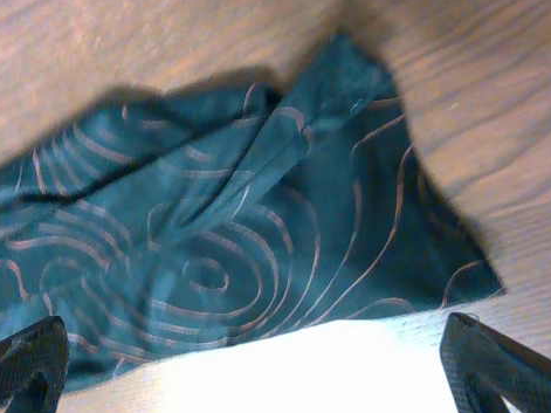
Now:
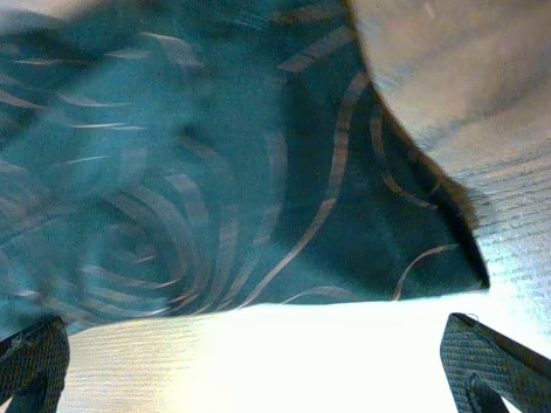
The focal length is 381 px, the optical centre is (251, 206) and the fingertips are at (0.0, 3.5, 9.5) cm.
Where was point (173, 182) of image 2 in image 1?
[263, 219]
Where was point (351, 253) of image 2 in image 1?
[409, 271]
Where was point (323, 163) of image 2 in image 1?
[388, 204]
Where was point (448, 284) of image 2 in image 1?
[480, 292]
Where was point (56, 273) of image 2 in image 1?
[117, 310]
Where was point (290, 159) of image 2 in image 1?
[364, 202]
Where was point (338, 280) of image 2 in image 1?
[399, 292]
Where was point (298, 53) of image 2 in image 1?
[377, 128]
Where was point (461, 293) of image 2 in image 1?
[488, 298]
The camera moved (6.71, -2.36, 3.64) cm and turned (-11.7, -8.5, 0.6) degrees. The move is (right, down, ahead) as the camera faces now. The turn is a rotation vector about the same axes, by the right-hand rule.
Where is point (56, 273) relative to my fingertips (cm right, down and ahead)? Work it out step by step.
Match in image 1: (117, 310)
Lens distortion: small
Corrected for the turn = (117, 310) rotated by (11.7, 8.5, -0.6) degrees = (182, 228)
Shift in x = 182 - 56 = 126 px
Pixels from centre = 182 - 251 = -69 px
Depth = (focal length * move right - pixels from centre * move ahead) / shift = (381 * 6.71 - (-69) * 3.64) / 126 = (2556.51 - (-251.16)) / 126 = 2807.67 / 126 = 22.3 cm
Right of the camera = (x - centre x) * depth / focal length = (56 - 251) * 22.3 / 381 = -11.4 cm
Down from the camera = (y - centre y) * depth / focal length = (273 - 206) * 22.3 / 381 = 3.9 cm
Offset = (right, down, depth) - fingertips = (-11.4, 3.9, 22.3) - (0.0, 3.5, 9.5) = (-11.4, 0.4, 12.8) cm
Would the fingertips close on that exact spot? no
